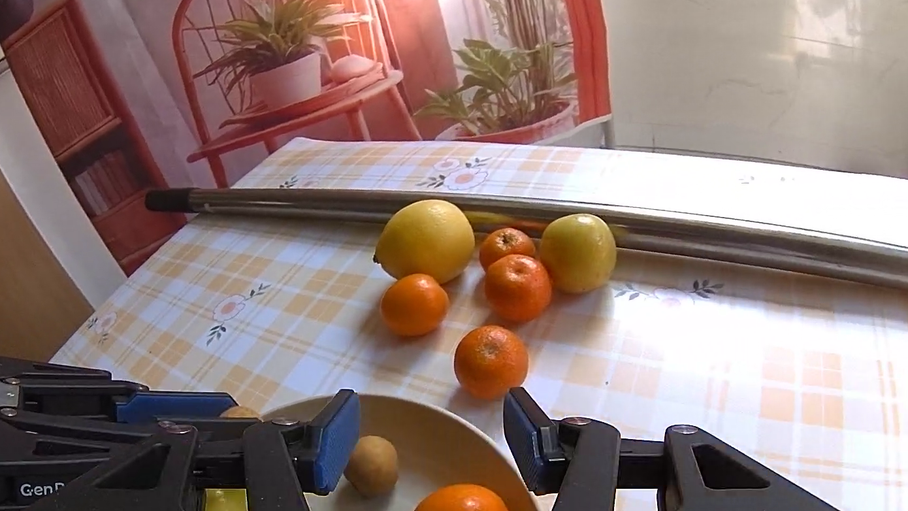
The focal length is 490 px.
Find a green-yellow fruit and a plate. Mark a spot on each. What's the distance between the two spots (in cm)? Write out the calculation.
Green-yellow fruit: at (430, 238), depth ≈ 29.3 cm
Plate: at (441, 451), depth ≈ 21.4 cm
Gap across the image ≈ 10.3 cm
Depth gap = 29.3 - 21.4 = 7.9 cm
Straight-line distance = √(gap across the image² + depth gap²) = √(10.3² + 7.9²) = 13.0 cm
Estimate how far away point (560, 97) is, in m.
1.04
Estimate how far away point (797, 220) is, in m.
0.28
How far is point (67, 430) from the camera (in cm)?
12.6
